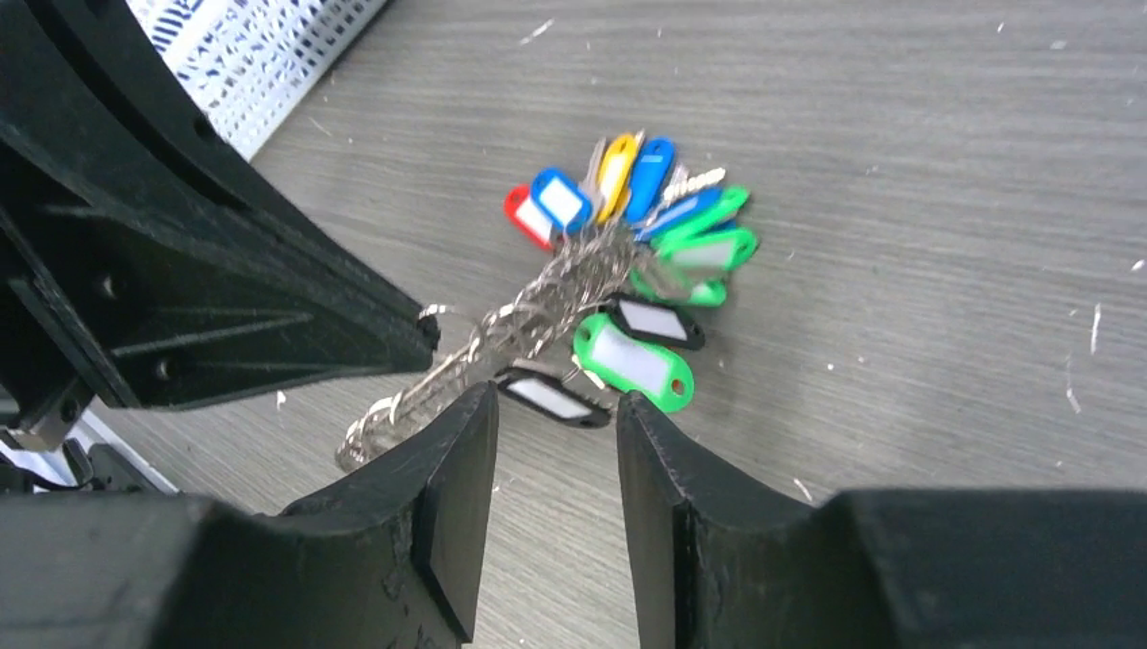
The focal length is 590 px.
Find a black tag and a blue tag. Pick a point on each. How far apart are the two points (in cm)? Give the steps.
Black tag: at (655, 323), depth ≈ 22.0 cm
Blue tag: at (563, 203), depth ≈ 29.7 cm
Difference in the image plane ≈ 7.1 cm
Depth difference = 29.7 - 22.0 = 7.7 cm
Distance = √(difference in the image plane² + depth difference²) = √(7.1² + 7.7²) = 10.5 cm
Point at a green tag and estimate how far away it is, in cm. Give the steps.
Pixel: (635, 365)
Edges: (619, 389), (644, 344)
Size in pixels = √((644 - 619)² + (389 - 344)²) = 51 px
Actual size ≈ 2.0 cm
Depth = focal length · actual size / size in pixels = 590 · 2.0 / 51 = 23.1 cm
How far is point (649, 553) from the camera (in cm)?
9.4
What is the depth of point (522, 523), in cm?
29.0
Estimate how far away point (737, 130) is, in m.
0.279
